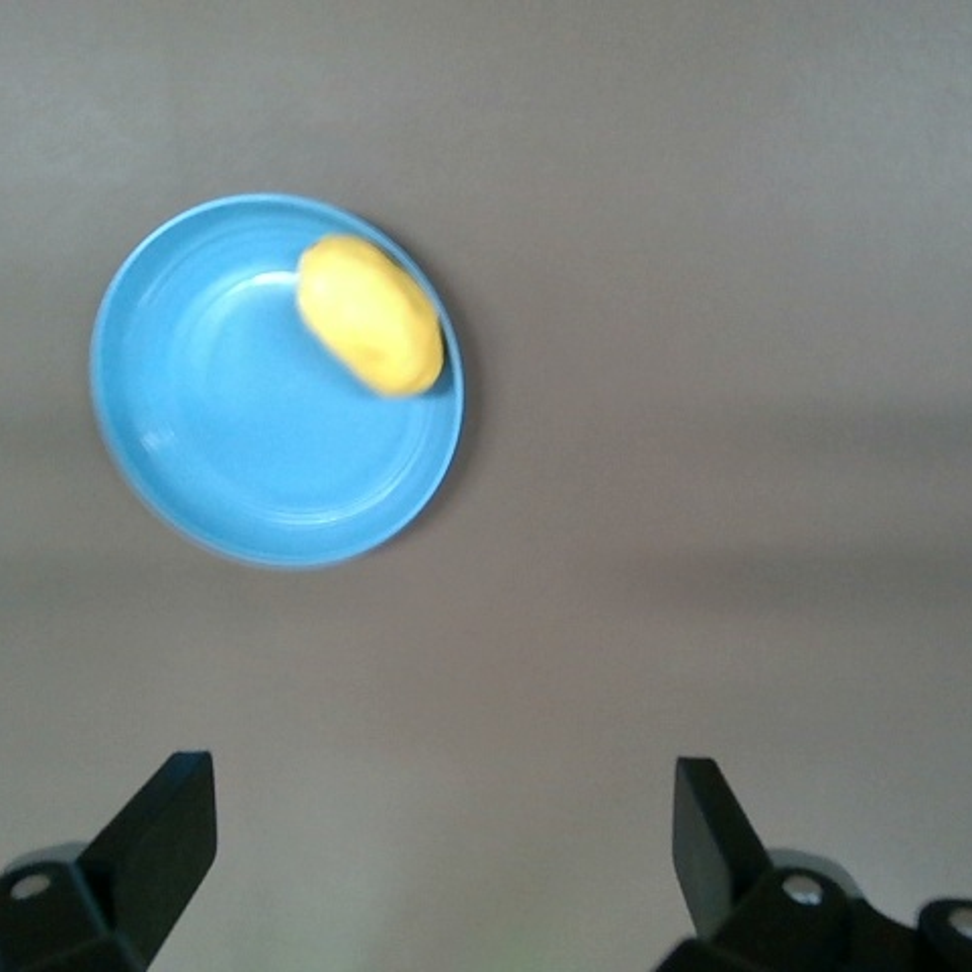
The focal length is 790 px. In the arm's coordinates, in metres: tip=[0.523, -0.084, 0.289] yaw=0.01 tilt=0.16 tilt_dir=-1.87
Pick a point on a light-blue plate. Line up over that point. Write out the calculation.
Light-blue plate: pixel (244, 434)
Spot straight below the gripper: (504, 456)
Error right in the picture ≈ -0.149 m
Error up in the picture ≈ 0.012 m
Picture right, in the arm's axes = (cos(yaw), sin(yaw)) = (cos(0.01), sin(0.01)) = (1.000, 0.010)
Picture up, in the arm's axes = (-sin(yaw), cos(yaw)) = (-0.010, 1.000)
Move = error right × picture right + error up × picture up = -0.149 × (1.000, 0.010) + 0.012 × (-0.010, 1.000) = (-0.149, 0.011) m
Target = tip + move = (0.523, -0.084) + (-0.149, 0.011) = (0.374, -0.073) m
Distance to move = √((-0.149)² + 0.011²) = 0.149 m
Lined up already (within 0.02 m)? 0.149 ≥ 0.02, so no
